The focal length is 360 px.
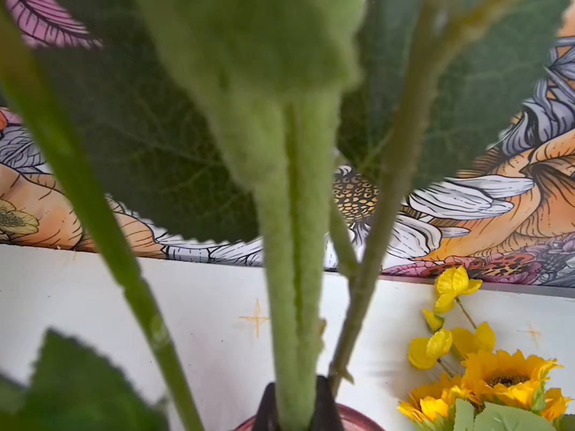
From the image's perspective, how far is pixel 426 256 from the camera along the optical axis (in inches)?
16.80

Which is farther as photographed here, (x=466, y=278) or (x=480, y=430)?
(x=466, y=278)

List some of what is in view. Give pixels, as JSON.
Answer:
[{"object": "fuzzy pale-green stem", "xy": [289, 244]}, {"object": "smooth green stem", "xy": [128, 271]}]

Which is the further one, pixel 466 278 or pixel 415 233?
pixel 466 278

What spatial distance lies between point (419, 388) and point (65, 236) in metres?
0.376

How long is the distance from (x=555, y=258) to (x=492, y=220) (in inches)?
7.17

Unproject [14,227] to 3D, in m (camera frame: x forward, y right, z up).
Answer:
(0.317, -0.234, -0.009)

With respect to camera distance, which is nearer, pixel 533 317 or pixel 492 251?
pixel 492 251

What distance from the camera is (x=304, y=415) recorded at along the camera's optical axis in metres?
0.080

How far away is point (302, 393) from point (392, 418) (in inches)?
13.39

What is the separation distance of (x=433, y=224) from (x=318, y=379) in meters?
0.306

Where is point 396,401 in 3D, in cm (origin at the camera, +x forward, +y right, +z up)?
(37.3, 11.2, -17.8)

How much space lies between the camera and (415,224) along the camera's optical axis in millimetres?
358

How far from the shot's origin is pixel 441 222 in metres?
0.359

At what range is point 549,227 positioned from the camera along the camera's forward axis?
1.265 ft

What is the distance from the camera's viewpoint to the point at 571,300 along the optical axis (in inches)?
20.91

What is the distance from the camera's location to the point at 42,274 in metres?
0.328

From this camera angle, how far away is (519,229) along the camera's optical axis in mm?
383
